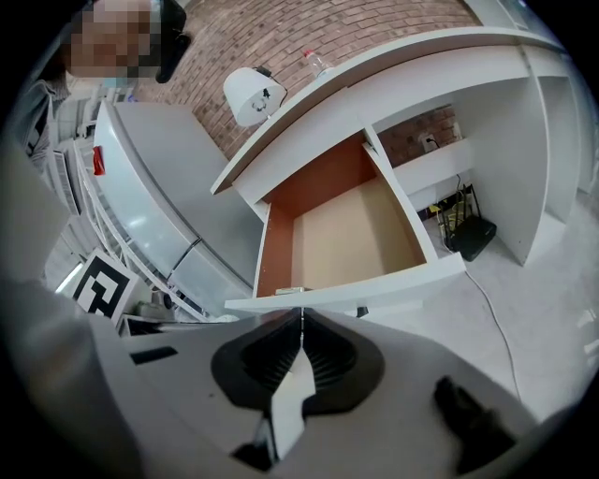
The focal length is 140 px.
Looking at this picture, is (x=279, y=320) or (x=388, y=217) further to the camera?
(x=388, y=217)

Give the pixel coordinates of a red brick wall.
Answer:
(280, 38)

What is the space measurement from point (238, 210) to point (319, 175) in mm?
520

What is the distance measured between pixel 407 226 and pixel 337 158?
0.687ft

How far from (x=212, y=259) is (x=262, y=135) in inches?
17.50

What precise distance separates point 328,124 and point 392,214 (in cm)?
20.9

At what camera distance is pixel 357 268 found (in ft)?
0.852

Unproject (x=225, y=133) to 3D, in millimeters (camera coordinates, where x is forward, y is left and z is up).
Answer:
(723, 498, 667)

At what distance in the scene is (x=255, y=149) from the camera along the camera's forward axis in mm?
233

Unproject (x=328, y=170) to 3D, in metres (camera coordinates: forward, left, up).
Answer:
(0.314, -0.062, 0.157)

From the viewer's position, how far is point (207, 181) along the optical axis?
0.574m

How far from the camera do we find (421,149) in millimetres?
583

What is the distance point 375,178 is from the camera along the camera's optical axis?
12.58 inches

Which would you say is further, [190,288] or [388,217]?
[190,288]

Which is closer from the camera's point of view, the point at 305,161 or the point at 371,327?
the point at 371,327

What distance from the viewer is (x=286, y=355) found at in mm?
84

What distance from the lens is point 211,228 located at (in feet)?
1.670

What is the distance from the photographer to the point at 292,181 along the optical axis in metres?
0.339
